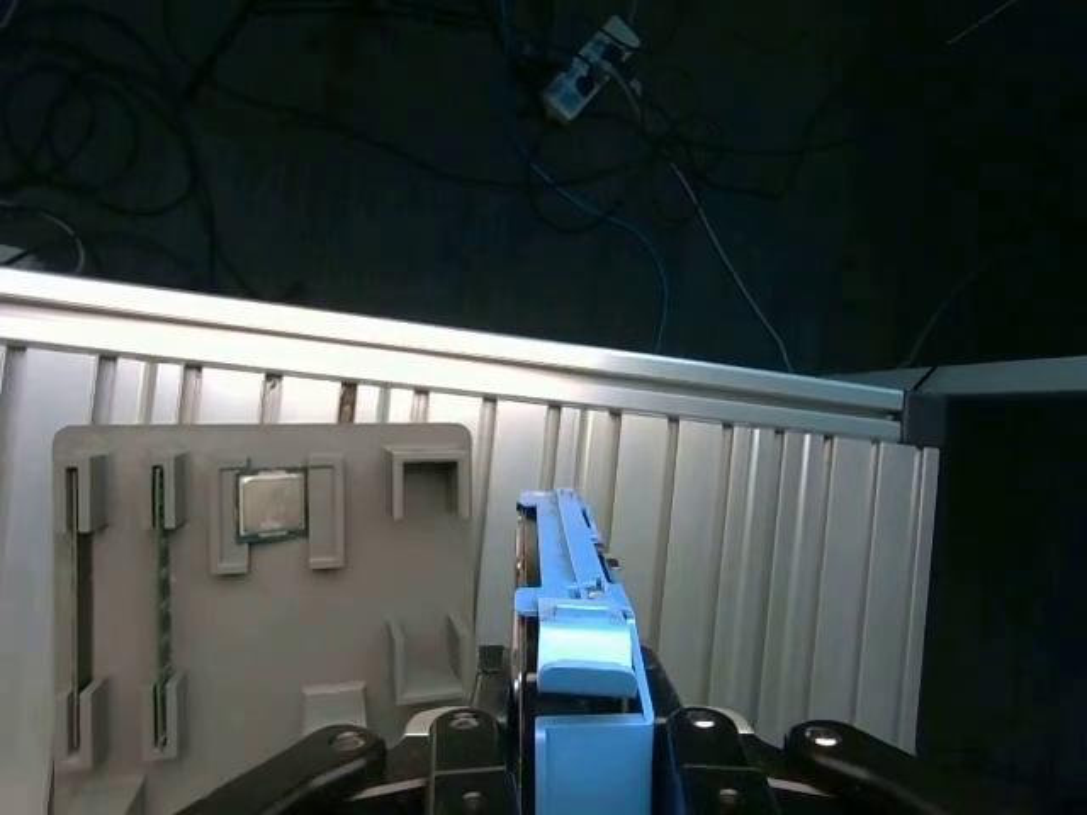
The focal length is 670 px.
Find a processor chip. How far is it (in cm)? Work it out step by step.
Pixel: (269, 505)
Edge pixels: (238, 505), (304, 505)
Apparent size = 304 − 238 = 66 px
Actual size ≈ 3.2 cm
Distance from the camera = focal length × actual size / apparent size = 670 × 3.2 / 66 = 32.5 cm
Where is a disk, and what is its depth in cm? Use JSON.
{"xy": [571, 576], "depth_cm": 15.1}
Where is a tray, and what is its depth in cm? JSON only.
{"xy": [255, 663], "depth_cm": 34.9}
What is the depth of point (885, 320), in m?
1.513
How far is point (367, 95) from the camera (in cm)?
117.4
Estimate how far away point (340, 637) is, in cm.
36.1
